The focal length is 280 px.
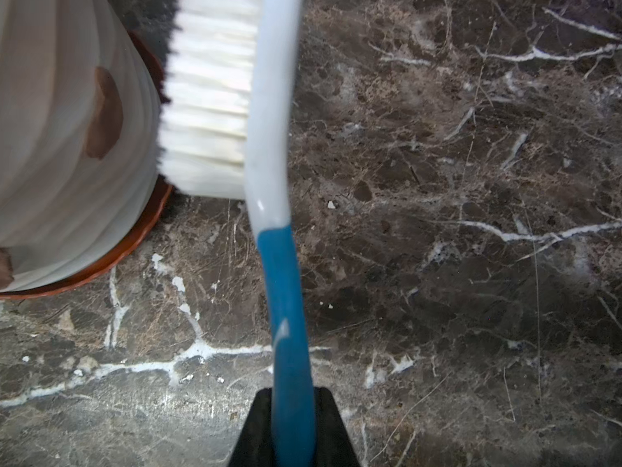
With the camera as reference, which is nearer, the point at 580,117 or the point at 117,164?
the point at 117,164

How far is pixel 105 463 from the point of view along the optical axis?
18.7cm

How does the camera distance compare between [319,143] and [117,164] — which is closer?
[117,164]

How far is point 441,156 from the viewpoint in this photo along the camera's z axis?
10.25 inches

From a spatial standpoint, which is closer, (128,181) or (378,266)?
(128,181)

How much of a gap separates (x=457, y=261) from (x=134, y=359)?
273 millimetres

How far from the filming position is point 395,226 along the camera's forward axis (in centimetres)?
24.5

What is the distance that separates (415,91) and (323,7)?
0.368 ft

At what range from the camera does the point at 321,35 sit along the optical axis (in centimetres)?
26.0

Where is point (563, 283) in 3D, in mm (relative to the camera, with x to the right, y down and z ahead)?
(219, 41, 260)

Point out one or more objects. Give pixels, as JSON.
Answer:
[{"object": "brush", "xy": [275, 128]}]

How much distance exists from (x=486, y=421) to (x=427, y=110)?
251 millimetres

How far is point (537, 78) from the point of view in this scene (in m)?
0.286

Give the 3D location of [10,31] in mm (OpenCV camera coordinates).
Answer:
(-93, -59, 80)

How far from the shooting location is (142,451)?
0.629 feet

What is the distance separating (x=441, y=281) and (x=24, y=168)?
0.884 feet

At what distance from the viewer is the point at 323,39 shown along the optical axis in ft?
0.852

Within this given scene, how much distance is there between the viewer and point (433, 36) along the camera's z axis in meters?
0.275
